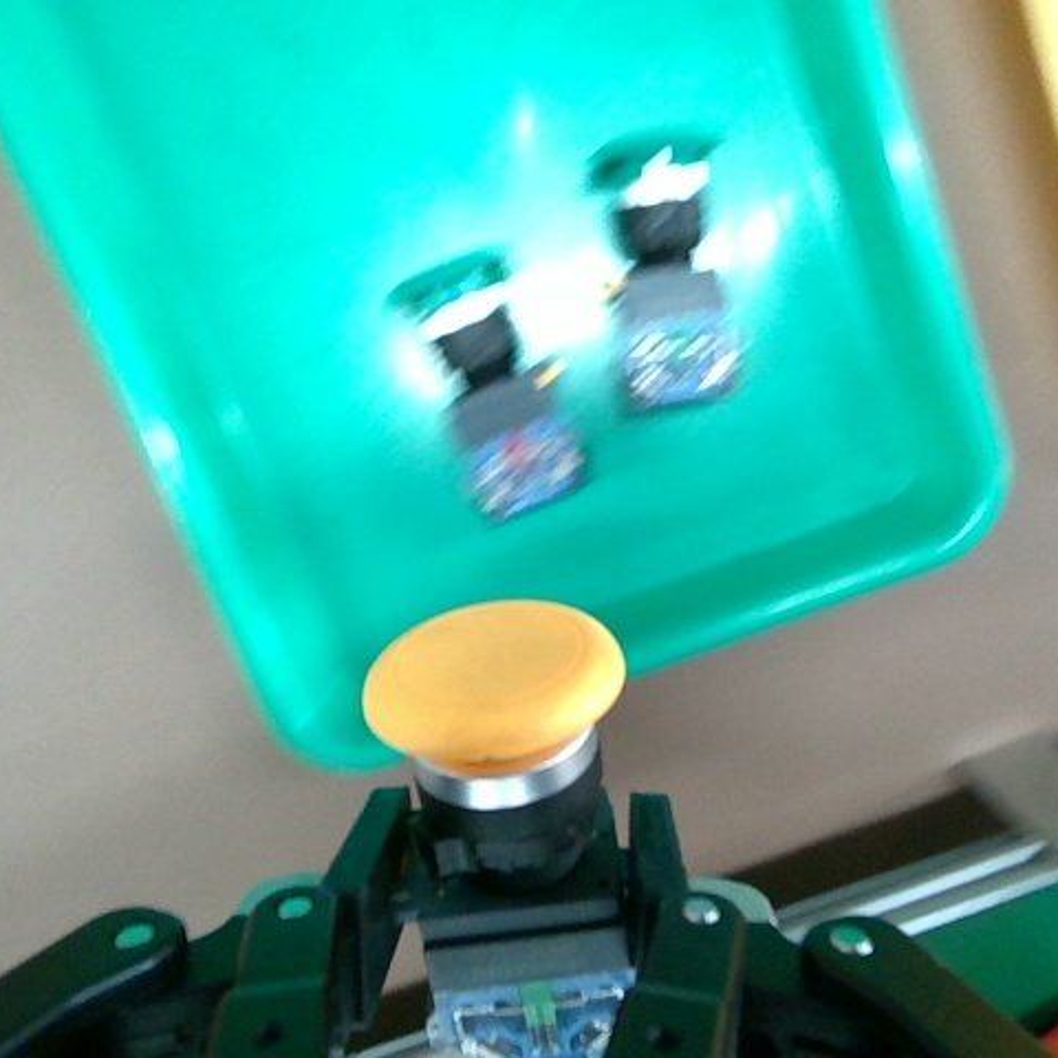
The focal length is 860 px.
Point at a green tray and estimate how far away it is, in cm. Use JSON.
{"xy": [239, 170], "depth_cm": 27.2}
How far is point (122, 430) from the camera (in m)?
0.286
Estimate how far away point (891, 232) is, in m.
0.265
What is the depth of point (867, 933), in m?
0.107
